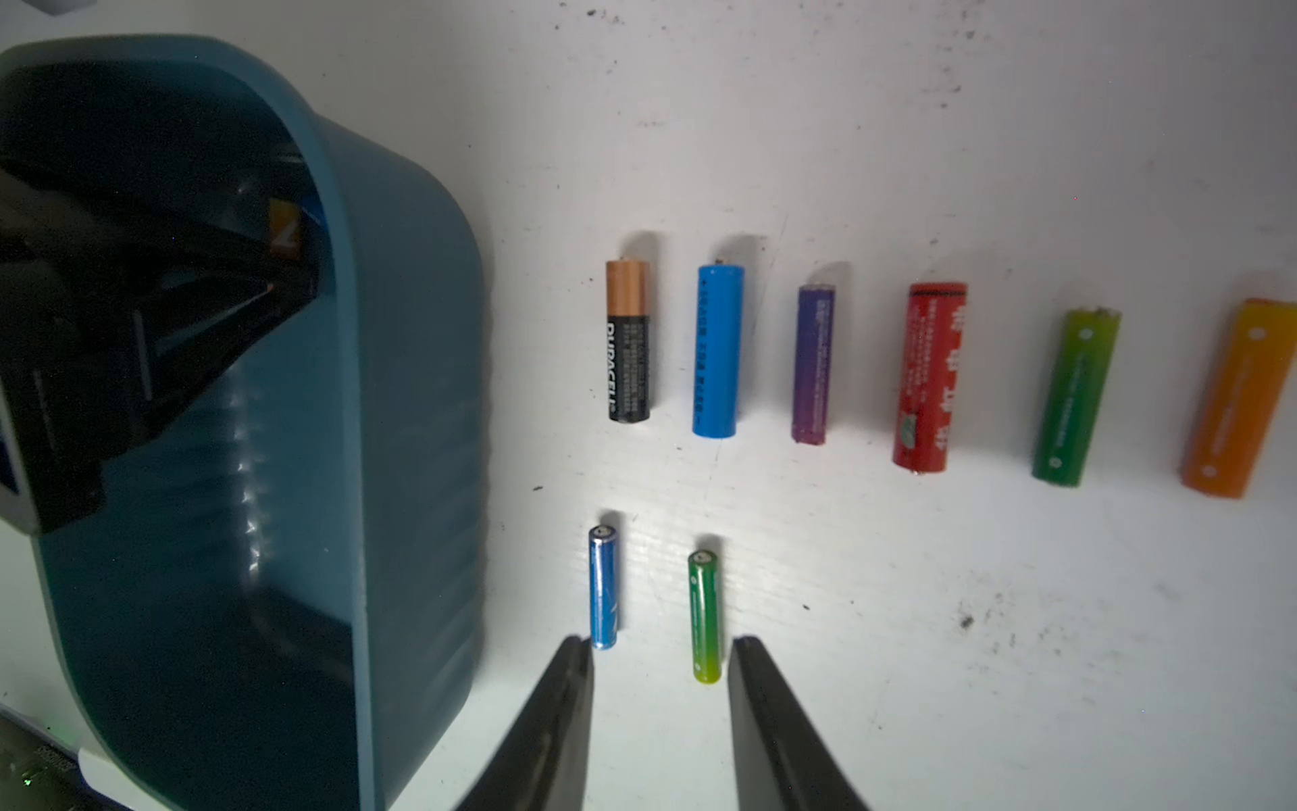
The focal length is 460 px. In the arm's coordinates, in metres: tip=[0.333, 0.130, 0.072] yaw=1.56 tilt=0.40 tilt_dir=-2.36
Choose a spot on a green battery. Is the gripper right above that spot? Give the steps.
Green battery: at (1083, 361)
Spot straight below the gripper: (707, 525)
Offset right in the picture ~ 0.093 m
Offset up in the picture ~ 0.058 m
Picture right, in the arm's axes = (cos(yaw), sin(yaw)) = (cos(1.56), sin(1.56)) = (0.011, 1.000)
Picture up, in the arm's axes = (-sin(yaw), cos(yaw)) = (-1.000, 0.011)
Move = offset right * picture right + offset up * picture up = 0.093 * (0.011, 1.000) + 0.058 * (-1.000, 0.011) = (-0.057, 0.094) m
Goal = tip + move = (0.333, 0.130) + (-0.057, 0.094) = (0.276, 0.224) m
Length of the move = sqrt((-0.057)**2 + 0.094**2) = 0.110 m
Lined up (within 0.02 m)? 0.110 >= 0.02, so no
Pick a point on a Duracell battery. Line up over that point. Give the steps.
Duracell battery: at (628, 272)
Spot straight below the gripper: (707, 525)
Offset right in the picture ~ -0.024 m
Offset up in the picture ~ 0.079 m
Picture right, in the arm's axes = (cos(yaw), sin(yaw)) = (cos(1.56), sin(1.56)) = (0.011, 1.000)
Picture up, in the arm's axes = (-sin(yaw), cos(yaw)) = (-1.000, 0.011)
Move = offset right * picture right + offset up * picture up = -0.024 * (0.011, 1.000) + 0.079 * (-1.000, 0.011) = (-0.079, -0.023) m
Goal = tip + move = (0.333, 0.130) + (-0.079, -0.023) = (0.254, 0.107) m
Length of the move = sqrt((-0.079)**2 + (-0.023)**2) = 0.082 m
Lined up before the move (within 0.02 m)? 0.082 >= 0.02, so no
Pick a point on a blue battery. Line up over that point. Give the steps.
Blue battery: at (718, 277)
Spot straight below the gripper: (707, 525)
Offset right in the picture ~ 0.003 m
Offset up in the picture ~ 0.077 m
Picture right, in the arm's axes = (cos(yaw), sin(yaw)) = (cos(1.56), sin(1.56)) = (0.011, 1.000)
Picture up, in the arm's axes = (-sin(yaw), cos(yaw)) = (-1.000, 0.011)
Move = offset right * picture right + offset up * picture up = 0.003 * (0.011, 1.000) + 0.077 * (-1.000, 0.011) = (-0.077, 0.004) m
Goal = tip + move = (0.333, 0.130) + (-0.077, 0.004) = (0.256, 0.134) m
Length of the move = sqrt((-0.077)**2 + 0.004**2) = 0.077 m
Lined up before the move (within 0.02 m)? 0.077 >= 0.02, so no
